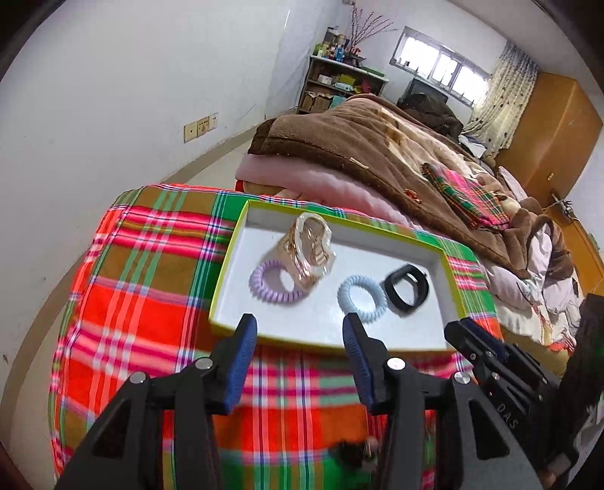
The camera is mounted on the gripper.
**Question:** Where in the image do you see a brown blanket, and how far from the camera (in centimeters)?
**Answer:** (359, 150), 46 cm

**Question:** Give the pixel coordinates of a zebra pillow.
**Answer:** not in frame

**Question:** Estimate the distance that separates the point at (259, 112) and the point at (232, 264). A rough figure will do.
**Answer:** about 157 cm

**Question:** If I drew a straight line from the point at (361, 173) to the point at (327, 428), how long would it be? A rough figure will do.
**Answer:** about 41 cm

